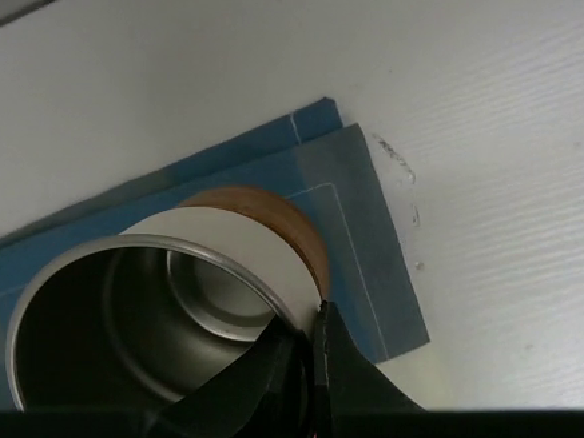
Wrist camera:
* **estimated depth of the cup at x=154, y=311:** 184 millimetres.
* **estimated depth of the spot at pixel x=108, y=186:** 266 millimetres.
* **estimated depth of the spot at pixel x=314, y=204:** 240 millimetres.
